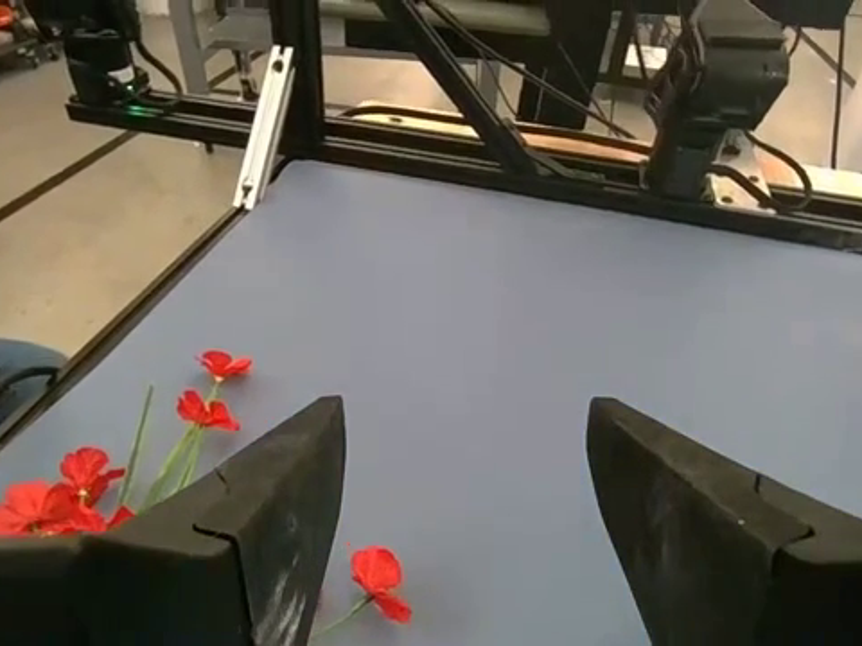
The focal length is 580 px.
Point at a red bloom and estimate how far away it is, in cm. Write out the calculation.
Position in the image: (87, 463)
Opposite edges: (70, 453), (106, 489)
Size in pixels = √((106 - 70)² + (489 - 453)²) = 51 px
Real size ≈ 2.4 cm
Depth = focal length · real size / size in pixels = 580 · 2.4 / 51 = 27.3 cm
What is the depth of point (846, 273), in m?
0.47
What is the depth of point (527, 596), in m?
0.26
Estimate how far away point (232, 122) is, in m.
0.61
